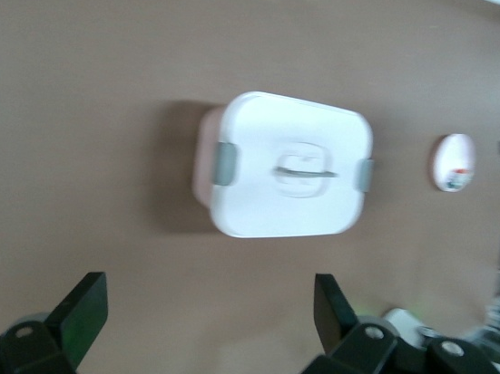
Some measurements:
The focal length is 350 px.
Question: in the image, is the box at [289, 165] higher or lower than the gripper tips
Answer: higher

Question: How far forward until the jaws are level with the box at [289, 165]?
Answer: 17.2 inches

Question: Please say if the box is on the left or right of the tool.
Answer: right

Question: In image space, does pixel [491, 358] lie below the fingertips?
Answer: yes

